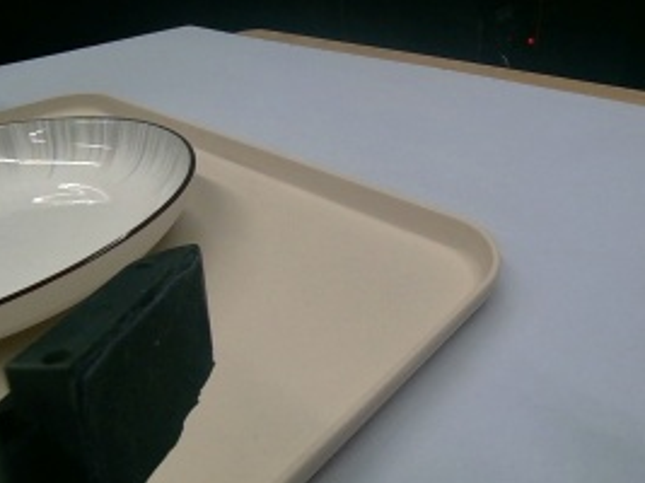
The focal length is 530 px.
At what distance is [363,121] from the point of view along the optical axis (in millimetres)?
360

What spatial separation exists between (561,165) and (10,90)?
0.450 m

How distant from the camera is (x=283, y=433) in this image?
0.519 ft

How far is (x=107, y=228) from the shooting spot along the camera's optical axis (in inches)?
10.50

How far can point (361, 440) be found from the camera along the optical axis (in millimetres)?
154

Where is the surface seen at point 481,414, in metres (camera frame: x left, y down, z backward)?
(-0.049, 0.053, -0.156)

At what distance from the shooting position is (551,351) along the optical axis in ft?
0.565

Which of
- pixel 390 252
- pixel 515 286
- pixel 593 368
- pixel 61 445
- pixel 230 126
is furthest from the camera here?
pixel 230 126

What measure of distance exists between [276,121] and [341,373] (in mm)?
238

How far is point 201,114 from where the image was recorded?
39.4cm

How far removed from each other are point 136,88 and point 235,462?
0.386 meters

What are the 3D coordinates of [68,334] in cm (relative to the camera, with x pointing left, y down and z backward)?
(3.0, 1.1, -6.7)

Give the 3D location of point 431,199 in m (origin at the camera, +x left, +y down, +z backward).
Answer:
(-0.056, -0.022, -0.264)

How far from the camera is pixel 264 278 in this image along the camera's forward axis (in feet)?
0.726

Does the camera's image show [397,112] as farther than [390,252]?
Yes

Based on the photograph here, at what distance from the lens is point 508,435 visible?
5.86 inches

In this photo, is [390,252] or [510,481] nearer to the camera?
[510,481]

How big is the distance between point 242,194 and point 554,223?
15.8 cm

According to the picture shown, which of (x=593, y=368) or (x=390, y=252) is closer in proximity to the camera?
(x=593, y=368)

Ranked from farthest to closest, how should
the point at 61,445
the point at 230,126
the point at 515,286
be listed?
the point at 230,126 > the point at 515,286 > the point at 61,445

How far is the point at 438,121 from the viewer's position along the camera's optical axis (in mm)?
349

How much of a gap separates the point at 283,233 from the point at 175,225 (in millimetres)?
54

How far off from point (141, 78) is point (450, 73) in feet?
0.892
